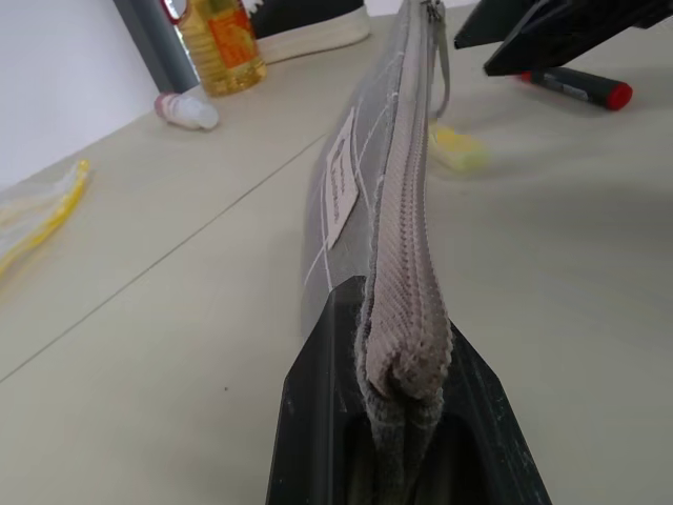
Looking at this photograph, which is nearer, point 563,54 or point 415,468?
point 415,468

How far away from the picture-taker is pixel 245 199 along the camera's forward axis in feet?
1.089

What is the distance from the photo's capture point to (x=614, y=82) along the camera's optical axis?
0.281 m

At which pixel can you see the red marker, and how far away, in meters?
(573, 86), 0.308 meters

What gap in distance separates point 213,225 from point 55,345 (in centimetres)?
12.7

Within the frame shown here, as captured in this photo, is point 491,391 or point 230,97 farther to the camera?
point 230,97

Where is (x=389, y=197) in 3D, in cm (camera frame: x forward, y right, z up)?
(7.9, 1.0, 1.1)

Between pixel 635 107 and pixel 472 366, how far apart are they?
1.006 feet

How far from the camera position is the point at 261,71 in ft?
1.948

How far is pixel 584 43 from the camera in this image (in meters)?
0.163

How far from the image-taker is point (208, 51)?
549 mm

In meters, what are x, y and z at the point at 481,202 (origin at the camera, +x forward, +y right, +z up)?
(0.244, 0.085, 0.031)

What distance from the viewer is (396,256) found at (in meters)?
0.068

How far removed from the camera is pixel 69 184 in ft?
1.505

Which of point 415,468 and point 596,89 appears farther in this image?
point 596,89

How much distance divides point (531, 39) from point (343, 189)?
0.339ft

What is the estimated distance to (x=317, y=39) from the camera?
0.624m

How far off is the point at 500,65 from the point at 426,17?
0.052m
